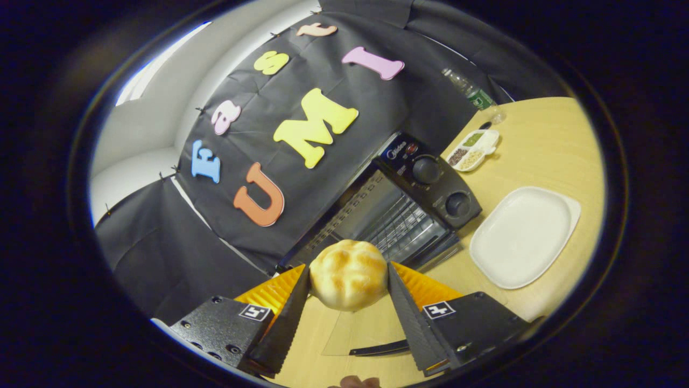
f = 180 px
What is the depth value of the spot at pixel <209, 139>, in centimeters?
78.9 cm

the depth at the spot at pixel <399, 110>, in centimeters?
61.0 cm

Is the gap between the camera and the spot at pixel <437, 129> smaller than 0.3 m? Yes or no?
no

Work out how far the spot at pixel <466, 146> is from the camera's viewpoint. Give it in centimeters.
38.7 cm

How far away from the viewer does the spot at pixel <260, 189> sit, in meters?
0.816 m

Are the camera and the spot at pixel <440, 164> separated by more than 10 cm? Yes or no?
yes

